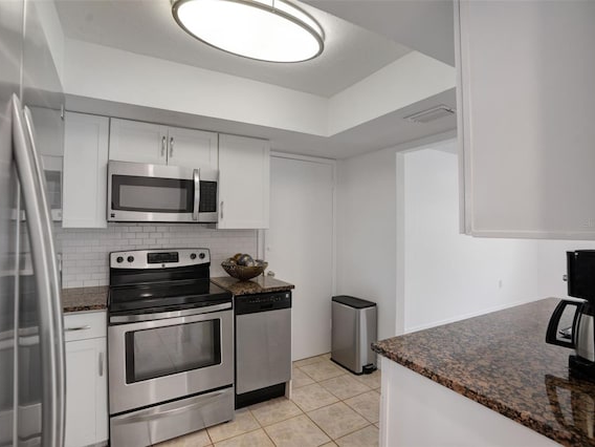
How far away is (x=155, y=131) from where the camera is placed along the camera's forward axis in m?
2.45

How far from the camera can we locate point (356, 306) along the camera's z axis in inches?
128

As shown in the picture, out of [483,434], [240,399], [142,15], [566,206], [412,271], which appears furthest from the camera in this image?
[412,271]

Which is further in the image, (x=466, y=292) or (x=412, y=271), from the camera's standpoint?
(x=466, y=292)

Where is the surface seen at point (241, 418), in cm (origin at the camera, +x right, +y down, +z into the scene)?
(-42, 146, 244)

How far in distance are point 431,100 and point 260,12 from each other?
1.19m

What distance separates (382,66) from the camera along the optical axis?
2.28 m

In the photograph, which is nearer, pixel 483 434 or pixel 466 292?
pixel 483 434

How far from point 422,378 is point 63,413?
112 centimetres

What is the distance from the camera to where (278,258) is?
11.3ft

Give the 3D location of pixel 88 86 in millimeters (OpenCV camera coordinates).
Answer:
(-1289, -843, 1962)

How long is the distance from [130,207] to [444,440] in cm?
223

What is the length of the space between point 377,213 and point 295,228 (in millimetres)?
875

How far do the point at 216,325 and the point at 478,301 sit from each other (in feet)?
12.5

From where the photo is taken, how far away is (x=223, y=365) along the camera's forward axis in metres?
2.36

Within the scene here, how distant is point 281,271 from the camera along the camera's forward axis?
346cm

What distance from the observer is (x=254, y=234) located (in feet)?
10.7

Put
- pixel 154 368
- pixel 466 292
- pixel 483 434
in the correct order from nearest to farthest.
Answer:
pixel 483 434 → pixel 154 368 → pixel 466 292

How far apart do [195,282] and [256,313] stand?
1.95 ft

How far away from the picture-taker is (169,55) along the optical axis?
2.12 meters

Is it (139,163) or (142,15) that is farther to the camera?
(139,163)

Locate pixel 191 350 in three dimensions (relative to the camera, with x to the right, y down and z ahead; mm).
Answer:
(-744, 888, 2250)

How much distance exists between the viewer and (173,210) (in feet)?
8.01
